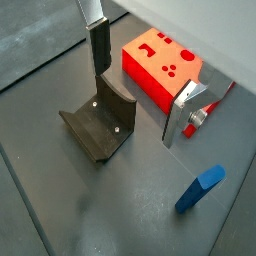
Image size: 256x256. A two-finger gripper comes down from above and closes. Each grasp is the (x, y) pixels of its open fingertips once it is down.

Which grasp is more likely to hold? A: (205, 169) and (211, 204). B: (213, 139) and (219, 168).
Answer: A

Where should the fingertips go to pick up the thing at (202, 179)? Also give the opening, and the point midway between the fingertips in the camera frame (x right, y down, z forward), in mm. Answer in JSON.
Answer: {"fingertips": [[194, 171], [211, 204]], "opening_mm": 39, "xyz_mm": [111, 64, 223]}

